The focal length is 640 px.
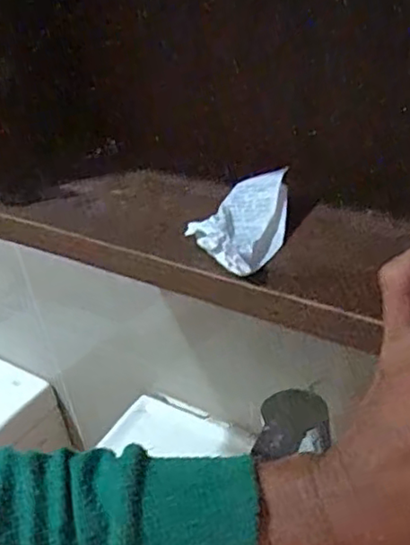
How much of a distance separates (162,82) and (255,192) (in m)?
0.144

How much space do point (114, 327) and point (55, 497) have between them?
0.749m

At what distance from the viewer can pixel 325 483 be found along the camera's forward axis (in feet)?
0.780

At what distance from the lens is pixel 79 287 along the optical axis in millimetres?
976

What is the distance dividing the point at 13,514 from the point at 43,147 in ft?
0.996

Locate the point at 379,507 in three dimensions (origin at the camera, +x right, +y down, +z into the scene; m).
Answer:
(0.061, 0.082, 0.217)

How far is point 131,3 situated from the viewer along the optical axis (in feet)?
1.321

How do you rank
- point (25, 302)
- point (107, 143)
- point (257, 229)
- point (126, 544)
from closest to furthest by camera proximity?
point (126, 544)
point (257, 229)
point (107, 143)
point (25, 302)

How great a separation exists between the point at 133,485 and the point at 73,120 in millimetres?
306

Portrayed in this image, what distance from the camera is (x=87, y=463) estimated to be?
25.3 cm

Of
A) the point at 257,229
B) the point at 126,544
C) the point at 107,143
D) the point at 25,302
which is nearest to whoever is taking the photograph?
the point at 126,544

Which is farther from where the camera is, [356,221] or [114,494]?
[356,221]

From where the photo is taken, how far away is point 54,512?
234 millimetres

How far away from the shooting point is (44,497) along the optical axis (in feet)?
0.777

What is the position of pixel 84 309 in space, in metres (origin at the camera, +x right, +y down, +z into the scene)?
(-0.183, 0.058, 0.979)

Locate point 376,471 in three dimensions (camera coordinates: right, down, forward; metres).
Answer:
(0.060, 0.070, 0.220)

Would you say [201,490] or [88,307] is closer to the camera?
[201,490]

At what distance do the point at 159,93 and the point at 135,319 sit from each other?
570mm

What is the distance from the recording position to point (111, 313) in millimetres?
983

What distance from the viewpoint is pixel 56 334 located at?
97.7cm

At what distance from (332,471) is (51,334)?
788 millimetres

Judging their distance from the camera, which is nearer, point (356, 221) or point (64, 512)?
point (64, 512)

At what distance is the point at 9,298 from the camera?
3.165 ft
